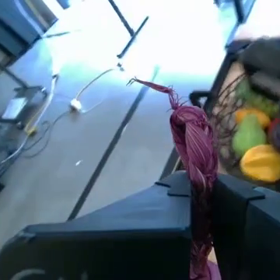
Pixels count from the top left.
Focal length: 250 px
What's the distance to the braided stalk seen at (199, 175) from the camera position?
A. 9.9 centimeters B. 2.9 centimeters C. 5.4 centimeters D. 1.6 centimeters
A.
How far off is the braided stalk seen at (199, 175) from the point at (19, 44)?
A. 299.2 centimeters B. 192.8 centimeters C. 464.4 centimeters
C.
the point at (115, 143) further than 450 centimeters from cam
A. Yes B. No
B.
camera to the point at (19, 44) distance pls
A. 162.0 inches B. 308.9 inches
A.
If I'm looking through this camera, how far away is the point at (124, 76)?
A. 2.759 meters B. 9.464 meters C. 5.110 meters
A.
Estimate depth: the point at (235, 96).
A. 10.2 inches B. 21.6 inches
B.
